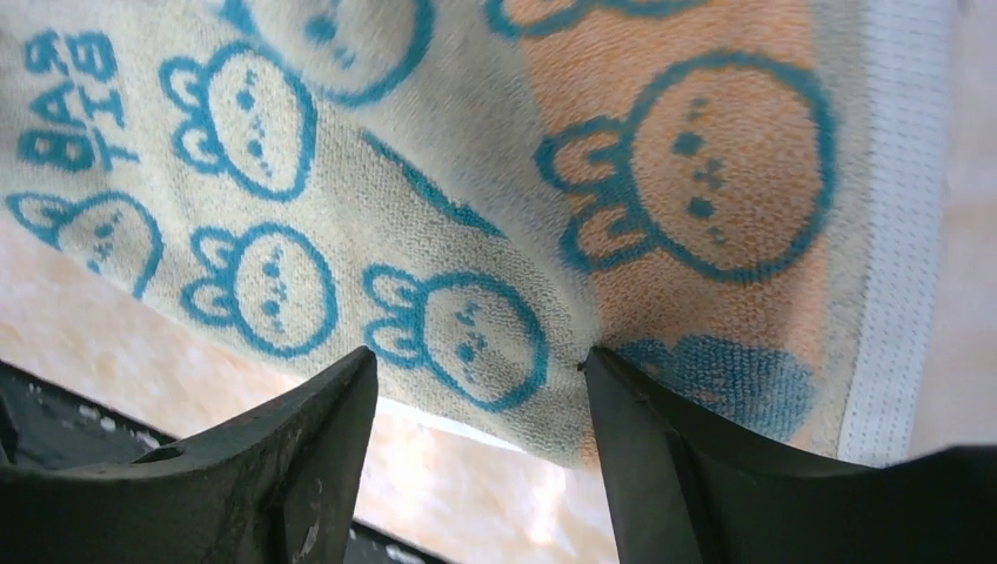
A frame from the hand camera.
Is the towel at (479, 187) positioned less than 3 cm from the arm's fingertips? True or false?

false

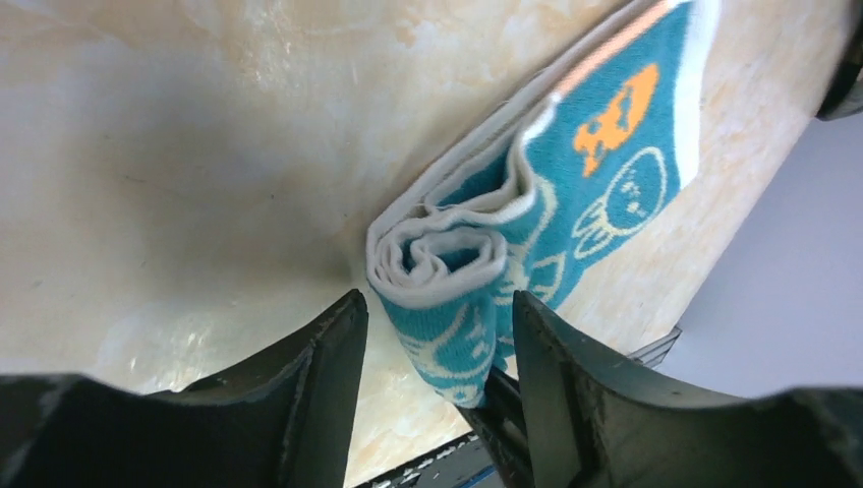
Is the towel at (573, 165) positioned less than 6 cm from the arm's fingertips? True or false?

false

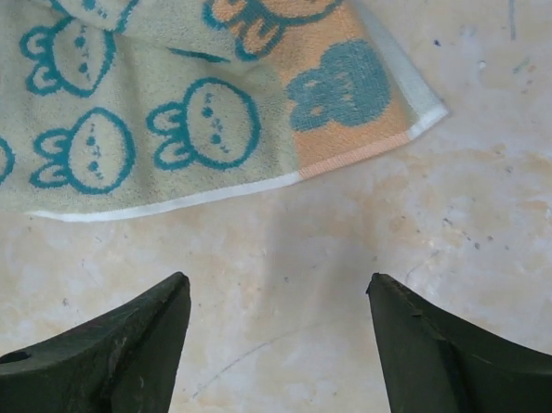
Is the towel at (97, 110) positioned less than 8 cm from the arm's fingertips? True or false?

false

